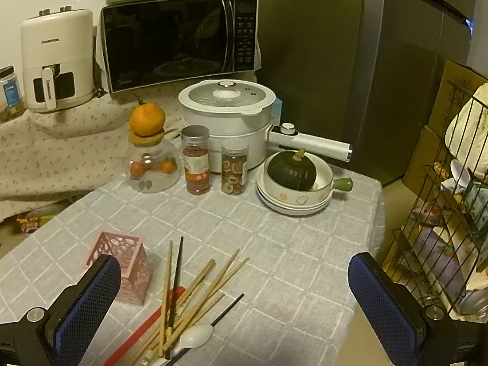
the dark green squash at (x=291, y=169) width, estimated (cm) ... 10
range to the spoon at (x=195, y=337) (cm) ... 35
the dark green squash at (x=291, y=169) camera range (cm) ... 54
